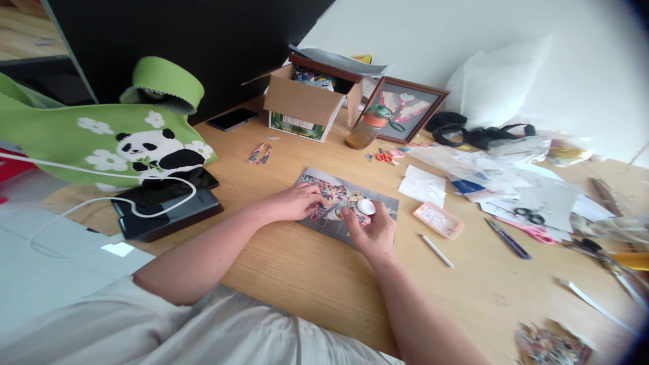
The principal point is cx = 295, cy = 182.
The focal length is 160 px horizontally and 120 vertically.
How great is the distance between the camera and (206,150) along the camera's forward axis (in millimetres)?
342

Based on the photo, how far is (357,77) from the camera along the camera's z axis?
42.8 centimetres

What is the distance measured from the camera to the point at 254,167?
40.4cm

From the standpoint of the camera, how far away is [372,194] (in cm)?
40.6

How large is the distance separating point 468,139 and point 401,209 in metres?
0.65

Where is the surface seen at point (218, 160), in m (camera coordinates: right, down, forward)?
(-0.196, -0.073, 0.402)

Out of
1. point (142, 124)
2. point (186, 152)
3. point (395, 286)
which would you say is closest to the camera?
point (395, 286)

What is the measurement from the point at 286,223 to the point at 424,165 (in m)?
0.52

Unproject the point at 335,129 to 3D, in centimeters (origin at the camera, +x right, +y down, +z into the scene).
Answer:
(14.7, -25.6, 58.9)

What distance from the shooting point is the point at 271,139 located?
48.9 centimetres

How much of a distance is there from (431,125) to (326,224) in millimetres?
807

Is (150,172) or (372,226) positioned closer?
(372,226)

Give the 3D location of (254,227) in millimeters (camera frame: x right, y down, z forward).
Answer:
(-63, 91, 240)

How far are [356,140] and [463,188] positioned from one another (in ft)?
1.21

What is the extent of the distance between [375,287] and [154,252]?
0.37m

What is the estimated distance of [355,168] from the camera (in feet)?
1.52

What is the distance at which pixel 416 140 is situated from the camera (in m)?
0.64

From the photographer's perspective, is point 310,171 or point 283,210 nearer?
point 283,210

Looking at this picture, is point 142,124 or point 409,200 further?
point 409,200

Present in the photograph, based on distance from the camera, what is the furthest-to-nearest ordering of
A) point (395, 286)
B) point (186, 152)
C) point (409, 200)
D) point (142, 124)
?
point (409, 200)
point (186, 152)
point (142, 124)
point (395, 286)

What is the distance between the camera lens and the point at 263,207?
0.811ft

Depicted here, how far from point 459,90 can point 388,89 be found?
0.47 metres

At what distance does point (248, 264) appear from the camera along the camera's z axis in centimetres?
26.4
